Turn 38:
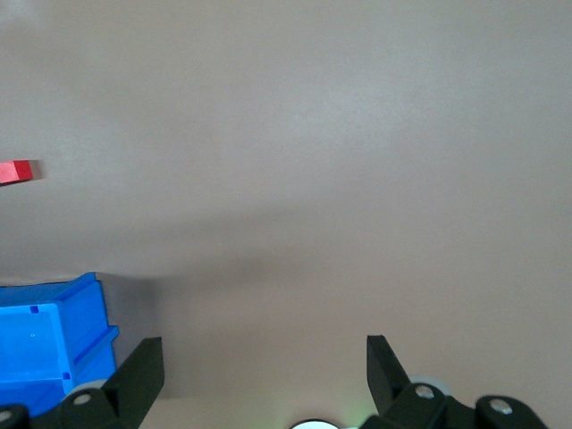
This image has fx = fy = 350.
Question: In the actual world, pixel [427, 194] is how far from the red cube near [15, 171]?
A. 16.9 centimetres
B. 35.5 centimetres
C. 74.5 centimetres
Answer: C

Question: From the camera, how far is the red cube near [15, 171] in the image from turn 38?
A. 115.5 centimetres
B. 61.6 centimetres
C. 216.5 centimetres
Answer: B

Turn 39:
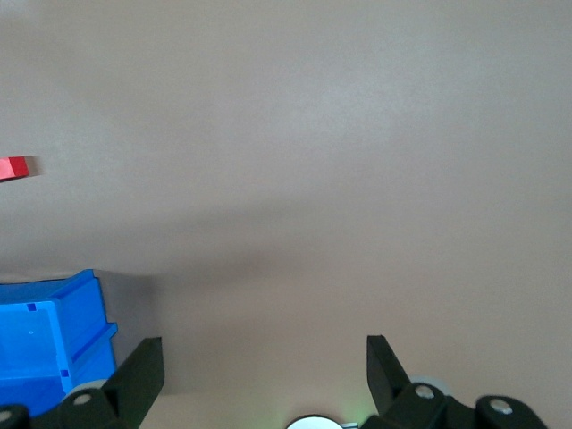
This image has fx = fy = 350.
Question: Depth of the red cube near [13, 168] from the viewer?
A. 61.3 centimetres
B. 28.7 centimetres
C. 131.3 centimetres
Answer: A

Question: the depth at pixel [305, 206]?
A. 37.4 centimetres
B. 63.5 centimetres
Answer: B

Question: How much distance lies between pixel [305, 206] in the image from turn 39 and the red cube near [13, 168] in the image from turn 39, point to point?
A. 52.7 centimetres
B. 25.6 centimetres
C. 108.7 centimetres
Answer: A

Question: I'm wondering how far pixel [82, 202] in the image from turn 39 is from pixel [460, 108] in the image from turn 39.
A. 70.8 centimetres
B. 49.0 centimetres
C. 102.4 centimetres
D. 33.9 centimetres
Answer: A

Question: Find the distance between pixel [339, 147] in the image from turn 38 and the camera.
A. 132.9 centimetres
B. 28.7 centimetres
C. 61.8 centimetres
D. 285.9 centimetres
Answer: C

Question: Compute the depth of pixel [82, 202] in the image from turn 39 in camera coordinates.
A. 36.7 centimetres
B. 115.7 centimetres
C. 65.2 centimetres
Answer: C

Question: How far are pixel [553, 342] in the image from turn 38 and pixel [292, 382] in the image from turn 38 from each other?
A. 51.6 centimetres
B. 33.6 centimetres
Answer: A

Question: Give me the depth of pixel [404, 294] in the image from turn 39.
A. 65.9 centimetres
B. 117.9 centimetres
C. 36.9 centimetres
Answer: A

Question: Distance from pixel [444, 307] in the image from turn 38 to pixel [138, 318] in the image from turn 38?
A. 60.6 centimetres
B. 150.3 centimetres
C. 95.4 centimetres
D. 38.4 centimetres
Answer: A

